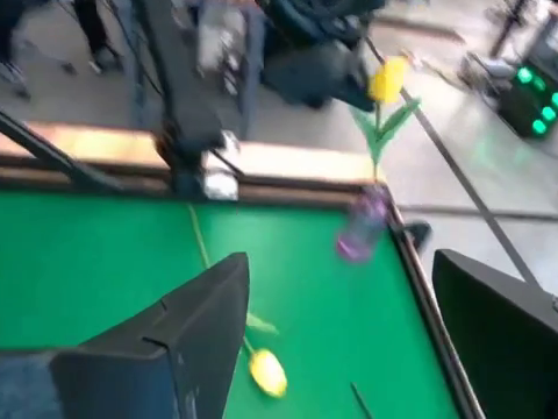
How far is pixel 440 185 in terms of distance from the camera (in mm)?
2274

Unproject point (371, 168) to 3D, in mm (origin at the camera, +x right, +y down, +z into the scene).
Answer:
(199, -89, 802)

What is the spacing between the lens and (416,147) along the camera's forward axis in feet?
8.367

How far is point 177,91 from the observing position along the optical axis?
0.555 m

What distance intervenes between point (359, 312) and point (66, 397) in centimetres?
55.3

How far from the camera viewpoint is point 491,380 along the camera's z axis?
77mm

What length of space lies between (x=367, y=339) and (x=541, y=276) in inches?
70.86

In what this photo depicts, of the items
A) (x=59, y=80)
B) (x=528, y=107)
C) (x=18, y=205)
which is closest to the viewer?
(x=18, y=205)

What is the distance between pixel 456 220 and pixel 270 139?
118.4 centimetres

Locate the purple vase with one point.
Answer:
(362, 227)

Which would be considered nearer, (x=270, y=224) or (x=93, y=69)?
(x=270, y=224)

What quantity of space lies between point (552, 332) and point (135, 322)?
2.76 inches

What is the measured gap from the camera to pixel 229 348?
90 millimetres

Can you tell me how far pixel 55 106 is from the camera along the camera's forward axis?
211.0 centimetres

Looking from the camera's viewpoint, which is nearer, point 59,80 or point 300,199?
point 300,199

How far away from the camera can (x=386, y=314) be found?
56.0cm

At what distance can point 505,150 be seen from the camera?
2722mm

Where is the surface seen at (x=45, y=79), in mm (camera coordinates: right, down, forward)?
(-1370, -765, 2279)
